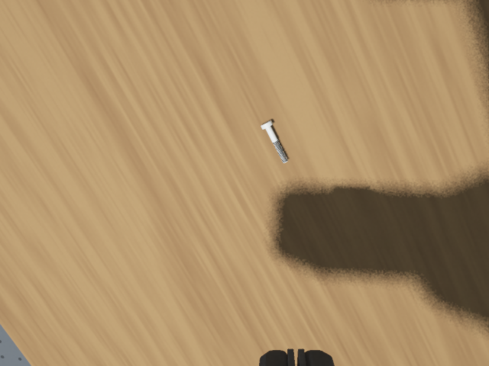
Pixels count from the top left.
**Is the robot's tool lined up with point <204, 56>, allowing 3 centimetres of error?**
No

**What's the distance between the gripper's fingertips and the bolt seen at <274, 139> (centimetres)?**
11.0 centimetres

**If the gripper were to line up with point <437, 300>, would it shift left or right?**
Right

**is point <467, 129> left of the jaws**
No

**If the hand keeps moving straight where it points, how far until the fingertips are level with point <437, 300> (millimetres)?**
88 millimetres

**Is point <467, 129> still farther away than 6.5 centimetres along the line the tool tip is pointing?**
Yes

